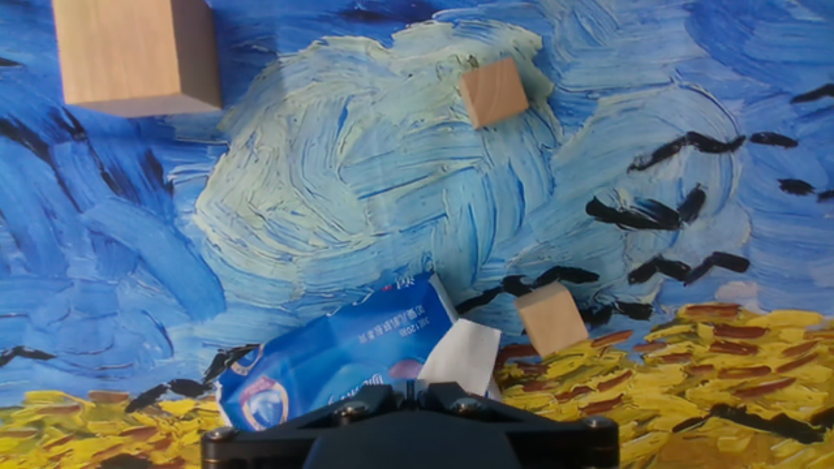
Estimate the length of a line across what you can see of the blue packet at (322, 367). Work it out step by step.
Real size ≈ 13.8 cm
Endpoints: (223, 412), (453, 309)
Size in the image = sqrt((453 - 223)^2 + (412 - 309)^2) = 252 px
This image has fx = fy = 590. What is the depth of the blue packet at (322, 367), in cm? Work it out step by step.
Depth = focal length * real size / size in the image = 590 * 13.8 / 252 = 32.3 cm
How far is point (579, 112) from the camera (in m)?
0.352
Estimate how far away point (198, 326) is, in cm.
35.9
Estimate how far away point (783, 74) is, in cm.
35.1
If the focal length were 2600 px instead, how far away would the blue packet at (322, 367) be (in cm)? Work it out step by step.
Depth = focal length * real size / size in the image = 2600 * 13.8 / 252 = 142.4 cm
